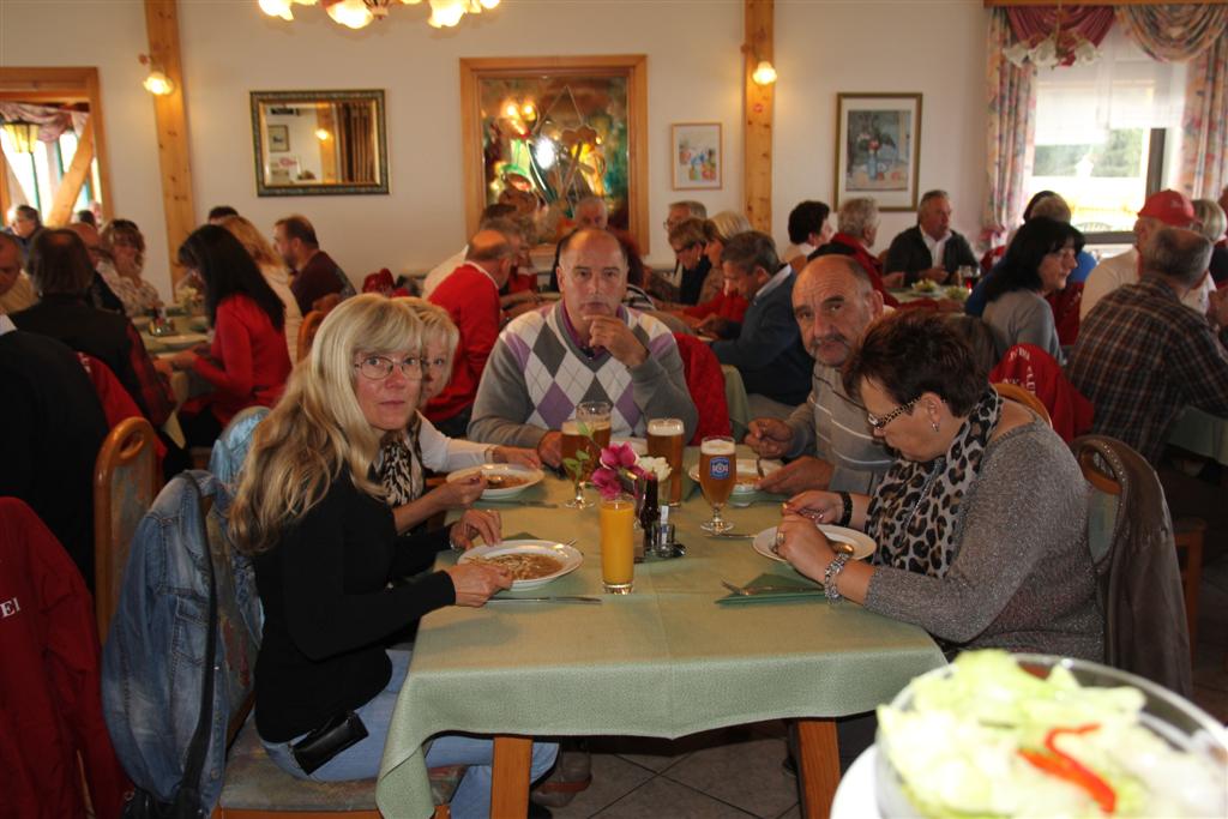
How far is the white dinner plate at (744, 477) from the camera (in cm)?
237.9
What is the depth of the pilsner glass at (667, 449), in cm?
218.2
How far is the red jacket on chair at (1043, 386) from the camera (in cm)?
292.2
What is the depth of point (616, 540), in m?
1.686
